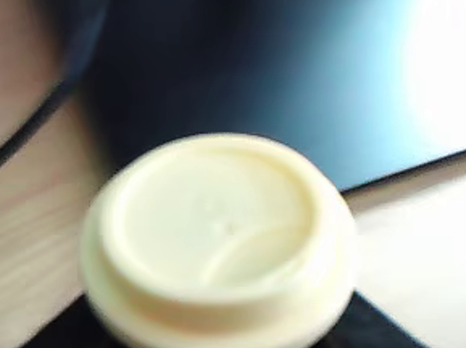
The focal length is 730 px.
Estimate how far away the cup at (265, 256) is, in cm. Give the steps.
Actual size ≈ 3.3 cm
Edges: (123, 342), (347, 207)
Apparent size = √((347 − 123)² + (342 − 207)²) = 262 px
Distance = focal length × actual size ÷ apparent size = 730 × 3.3 ÷ 262 = 9.2 cm
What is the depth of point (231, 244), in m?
0.088
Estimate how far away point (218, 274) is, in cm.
8.5
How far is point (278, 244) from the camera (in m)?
0.088
